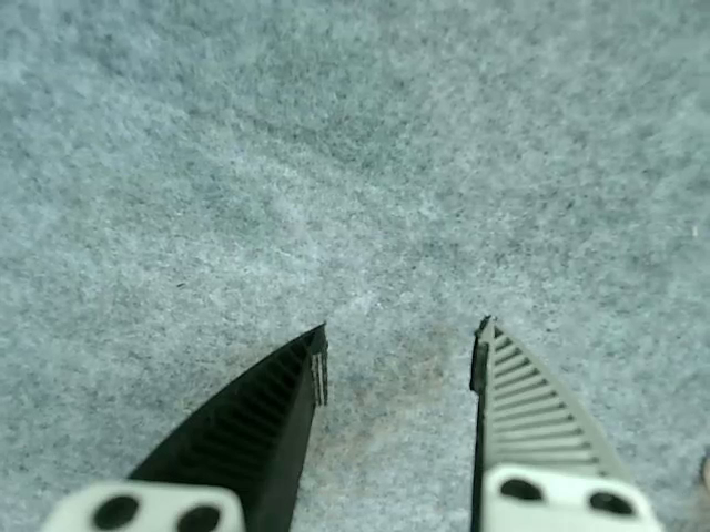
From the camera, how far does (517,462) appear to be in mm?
81

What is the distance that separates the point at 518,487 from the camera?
0.250ft

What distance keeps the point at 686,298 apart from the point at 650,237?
23mm

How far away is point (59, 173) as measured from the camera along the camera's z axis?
4.97 inches

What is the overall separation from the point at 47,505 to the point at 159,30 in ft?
0.55

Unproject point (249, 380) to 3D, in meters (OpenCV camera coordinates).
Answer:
(-0.023, 0.024, 0.108)

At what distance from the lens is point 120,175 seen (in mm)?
126

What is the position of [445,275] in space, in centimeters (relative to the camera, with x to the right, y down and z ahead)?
(2.5, 0.2, 13.7)

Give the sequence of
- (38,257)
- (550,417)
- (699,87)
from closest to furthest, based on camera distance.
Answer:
(550,417) → (699,87) → (38,257)

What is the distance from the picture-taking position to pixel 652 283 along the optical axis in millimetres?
137

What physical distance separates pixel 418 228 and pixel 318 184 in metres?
0.03

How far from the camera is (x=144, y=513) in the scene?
2.77 inches

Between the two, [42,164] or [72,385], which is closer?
[42,164]

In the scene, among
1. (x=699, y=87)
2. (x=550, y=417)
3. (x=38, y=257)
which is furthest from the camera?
(x=38, y=257)

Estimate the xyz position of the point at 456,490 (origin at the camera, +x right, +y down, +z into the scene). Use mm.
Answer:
(35, 78, 175)

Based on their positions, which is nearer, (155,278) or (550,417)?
(550,417)

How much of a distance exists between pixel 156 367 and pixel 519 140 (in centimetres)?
12.1

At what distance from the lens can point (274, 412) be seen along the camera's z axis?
10.0 cm

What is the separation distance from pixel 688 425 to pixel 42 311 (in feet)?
0.66

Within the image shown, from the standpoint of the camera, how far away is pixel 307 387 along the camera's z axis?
0.12m

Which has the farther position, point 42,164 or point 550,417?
point 42,164

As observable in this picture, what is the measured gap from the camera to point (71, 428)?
0.16 m

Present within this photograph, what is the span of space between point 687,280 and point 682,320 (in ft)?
0.04
